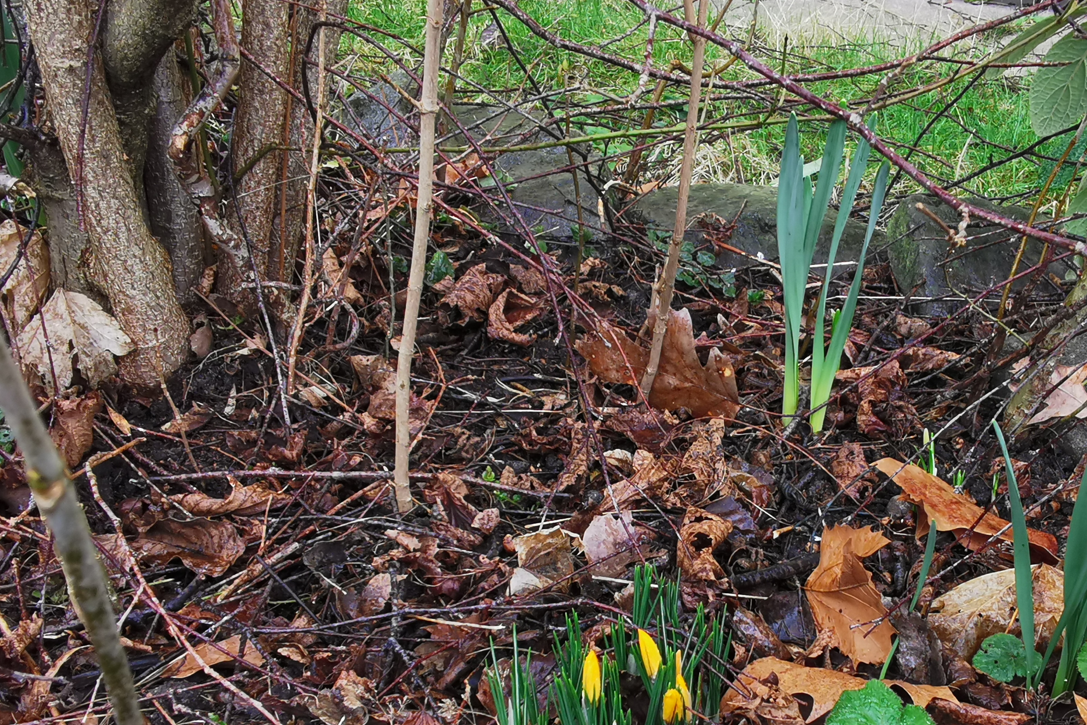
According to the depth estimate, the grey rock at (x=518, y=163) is 4.2 ft from the camera.
